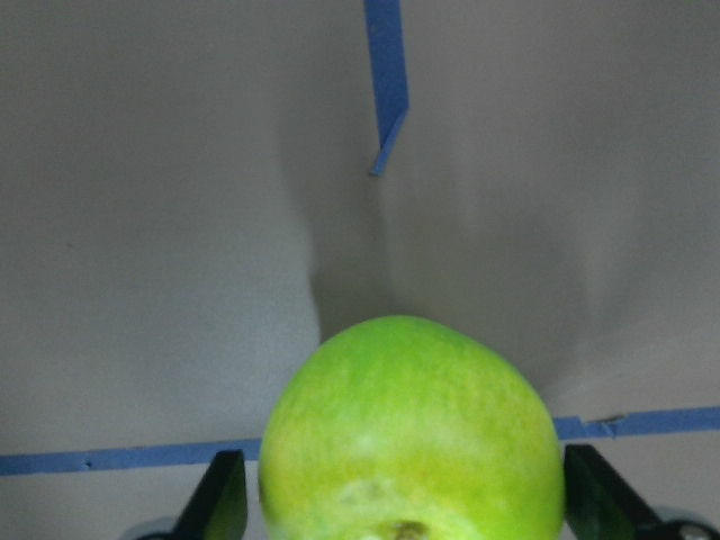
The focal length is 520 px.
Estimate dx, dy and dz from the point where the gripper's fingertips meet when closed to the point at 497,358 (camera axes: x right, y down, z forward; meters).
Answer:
(0.030, -0.031, 0.002)

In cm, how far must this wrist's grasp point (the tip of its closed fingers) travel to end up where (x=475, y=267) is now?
6.5

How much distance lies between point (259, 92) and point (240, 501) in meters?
0.115

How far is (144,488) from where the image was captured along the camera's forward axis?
0.207 metres

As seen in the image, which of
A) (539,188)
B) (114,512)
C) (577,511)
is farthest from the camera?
(114,512)

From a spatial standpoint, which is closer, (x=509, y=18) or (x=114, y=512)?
(x=509, y=18)

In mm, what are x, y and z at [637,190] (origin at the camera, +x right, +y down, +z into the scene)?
(80, -23, 155)

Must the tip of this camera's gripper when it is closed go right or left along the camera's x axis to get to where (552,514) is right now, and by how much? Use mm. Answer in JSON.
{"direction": "right", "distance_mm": 36}

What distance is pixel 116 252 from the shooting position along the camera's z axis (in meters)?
0.174

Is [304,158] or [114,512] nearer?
[304,158]

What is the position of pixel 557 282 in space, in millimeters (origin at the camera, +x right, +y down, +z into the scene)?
(61, 5, 166)

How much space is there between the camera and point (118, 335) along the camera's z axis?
0.184 m

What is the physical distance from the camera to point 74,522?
0.711 ft

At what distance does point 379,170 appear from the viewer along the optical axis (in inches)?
6.22

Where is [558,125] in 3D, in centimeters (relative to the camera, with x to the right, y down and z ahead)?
(5.5, -4.1, 15.0)

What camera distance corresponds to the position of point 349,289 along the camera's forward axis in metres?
0.172

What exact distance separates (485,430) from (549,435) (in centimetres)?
2.7

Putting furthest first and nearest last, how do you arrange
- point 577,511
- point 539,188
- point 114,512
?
point 114,512 > point 539,188 > point 577,511

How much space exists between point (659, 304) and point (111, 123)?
0.593 ft

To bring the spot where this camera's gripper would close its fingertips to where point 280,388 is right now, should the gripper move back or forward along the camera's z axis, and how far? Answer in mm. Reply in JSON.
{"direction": "forward", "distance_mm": 27}

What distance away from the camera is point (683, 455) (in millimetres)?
184

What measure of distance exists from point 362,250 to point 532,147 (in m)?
0.060

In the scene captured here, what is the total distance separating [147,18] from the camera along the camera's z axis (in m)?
0.149

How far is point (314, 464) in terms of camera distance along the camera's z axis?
127 millimetres

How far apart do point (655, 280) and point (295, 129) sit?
12.1cm

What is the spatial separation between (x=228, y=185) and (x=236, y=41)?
4.2cm
